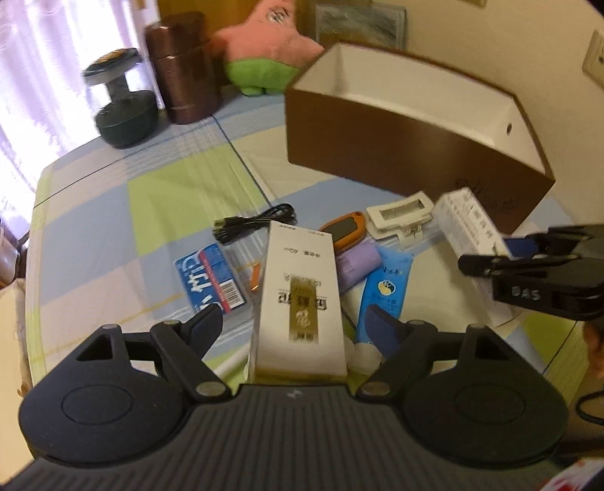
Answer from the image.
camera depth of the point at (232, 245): 12.4 inches
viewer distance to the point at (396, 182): 13.2 inches
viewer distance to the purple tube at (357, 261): 10.6 inches
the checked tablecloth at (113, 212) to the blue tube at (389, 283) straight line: 14.6 inches
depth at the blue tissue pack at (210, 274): 10.3 inches
